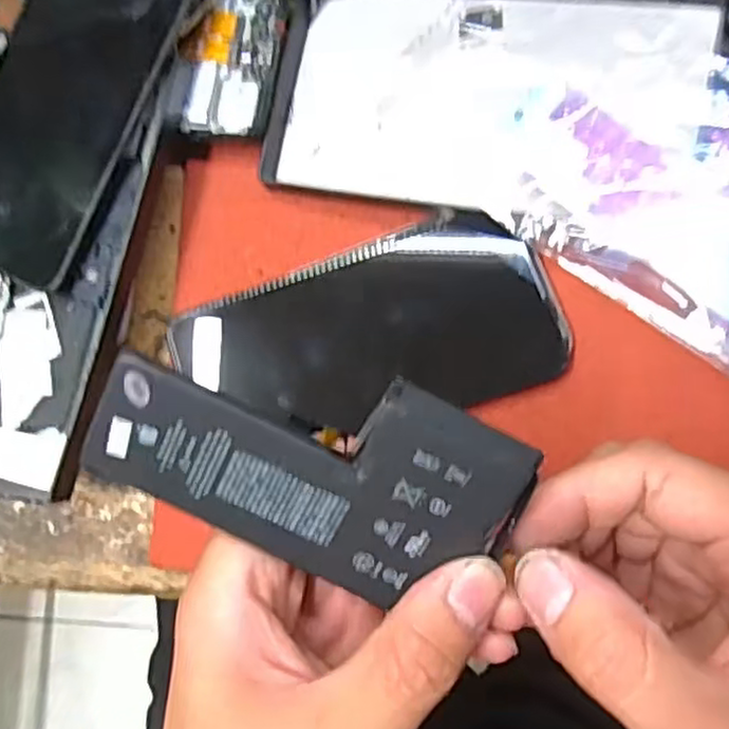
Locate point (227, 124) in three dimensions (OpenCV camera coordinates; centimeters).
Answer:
(-5.8, -10.2, 31.5)

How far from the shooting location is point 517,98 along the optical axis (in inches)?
11.38

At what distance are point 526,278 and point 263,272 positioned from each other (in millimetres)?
113

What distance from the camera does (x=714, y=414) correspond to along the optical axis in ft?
0.976

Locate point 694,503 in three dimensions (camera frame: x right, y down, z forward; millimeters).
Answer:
(85, 36, 192)

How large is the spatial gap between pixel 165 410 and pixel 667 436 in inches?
8.02

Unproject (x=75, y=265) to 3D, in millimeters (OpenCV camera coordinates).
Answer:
(-118, -40, 305)

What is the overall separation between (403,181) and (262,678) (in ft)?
0.663

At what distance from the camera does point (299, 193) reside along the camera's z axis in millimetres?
329

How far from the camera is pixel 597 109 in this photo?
0.278m

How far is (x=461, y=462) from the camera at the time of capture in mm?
191

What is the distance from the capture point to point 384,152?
315 mm

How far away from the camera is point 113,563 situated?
321 mm

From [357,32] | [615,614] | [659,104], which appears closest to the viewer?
[615,614]

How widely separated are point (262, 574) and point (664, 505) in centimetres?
10.9

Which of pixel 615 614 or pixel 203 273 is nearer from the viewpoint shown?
pixel 615 614

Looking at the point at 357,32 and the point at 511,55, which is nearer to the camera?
the point at 511,55

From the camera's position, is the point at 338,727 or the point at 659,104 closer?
the point at 338,727

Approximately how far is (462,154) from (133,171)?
134 mm

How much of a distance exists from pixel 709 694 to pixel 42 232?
278 millimetres

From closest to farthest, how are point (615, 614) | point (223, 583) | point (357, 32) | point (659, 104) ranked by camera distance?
point (615, 614), point (223, 583), point (659, 104), point (357, 32)

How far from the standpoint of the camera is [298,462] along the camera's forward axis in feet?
0.647

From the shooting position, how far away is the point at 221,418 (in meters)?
0.194
